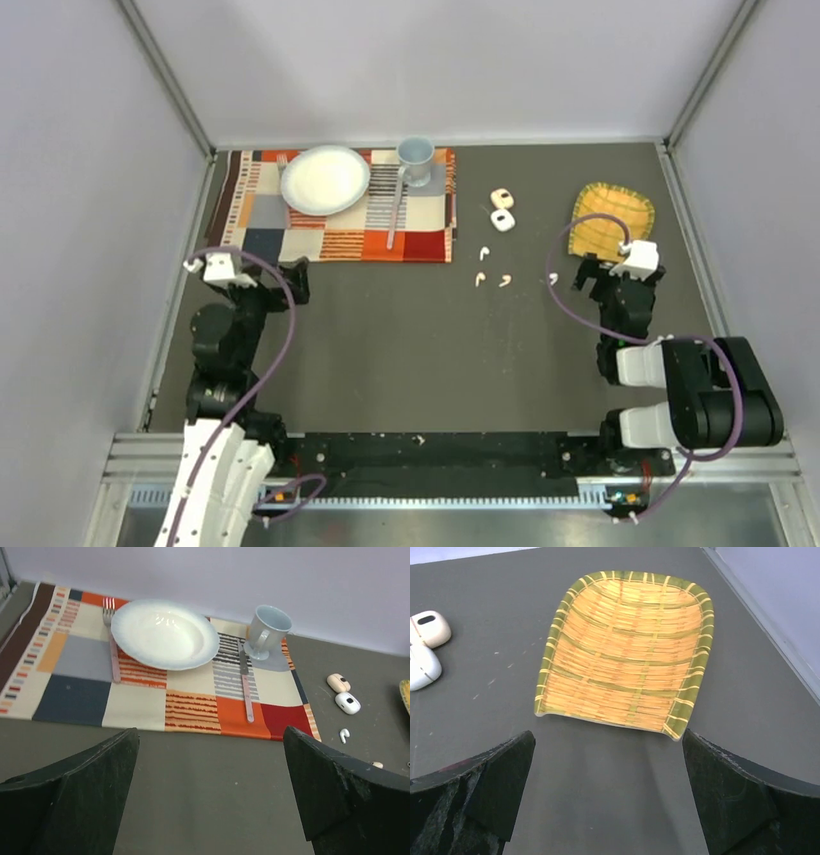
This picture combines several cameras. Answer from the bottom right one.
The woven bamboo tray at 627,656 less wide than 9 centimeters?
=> no
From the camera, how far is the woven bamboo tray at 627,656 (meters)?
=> around 0.273 meters
